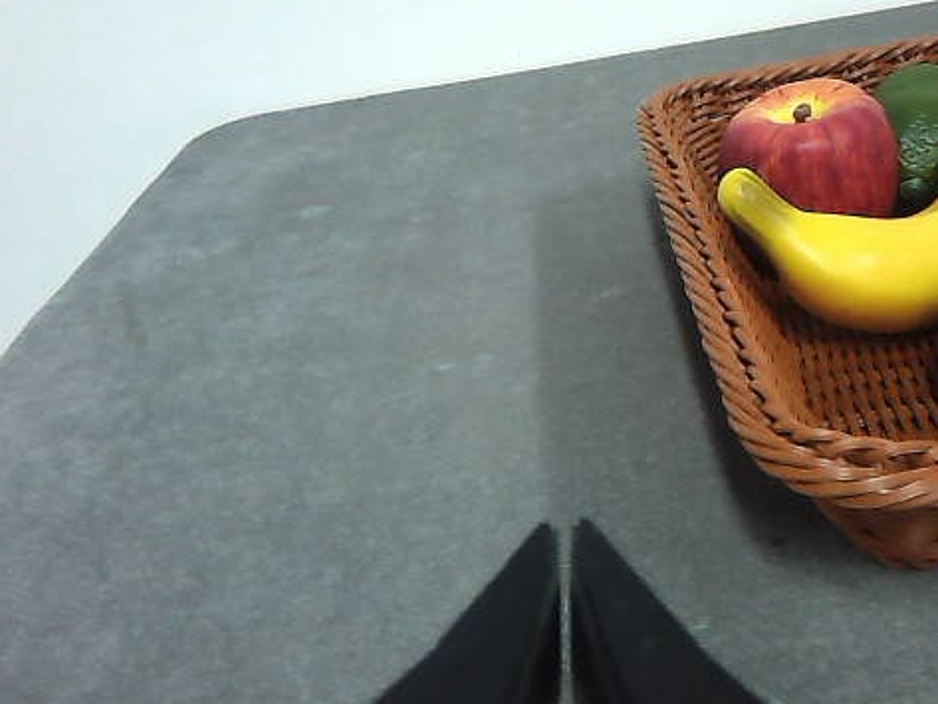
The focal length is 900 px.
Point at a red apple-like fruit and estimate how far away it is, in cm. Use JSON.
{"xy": [818, 137], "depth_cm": 33.1}
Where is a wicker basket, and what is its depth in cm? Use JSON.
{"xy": [835, 411], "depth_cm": 29.9}
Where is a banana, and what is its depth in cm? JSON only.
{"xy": [861, 272], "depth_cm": 29.8}
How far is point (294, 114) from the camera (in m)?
0.708
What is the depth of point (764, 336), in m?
0.282
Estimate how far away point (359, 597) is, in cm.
27.7
